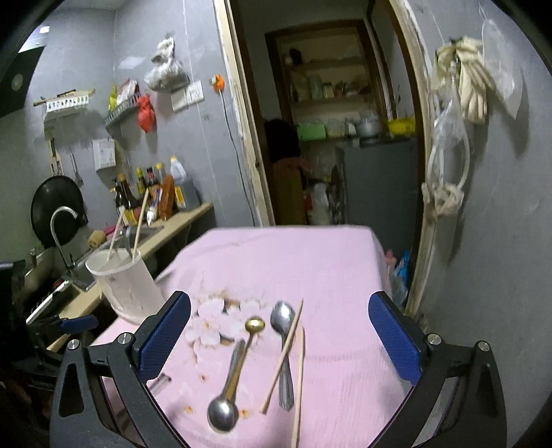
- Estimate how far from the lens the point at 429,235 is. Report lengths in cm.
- Approximately 72.4 cm.
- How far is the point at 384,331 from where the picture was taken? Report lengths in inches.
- It's 3.2 in away.
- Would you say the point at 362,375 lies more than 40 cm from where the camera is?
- No
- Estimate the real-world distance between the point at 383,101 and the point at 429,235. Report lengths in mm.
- Roughly 1381 mm.
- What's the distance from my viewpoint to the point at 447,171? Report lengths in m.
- I'd estimate 0.563 m.
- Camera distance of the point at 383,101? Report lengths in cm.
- Somewhere near 142.3 cm.
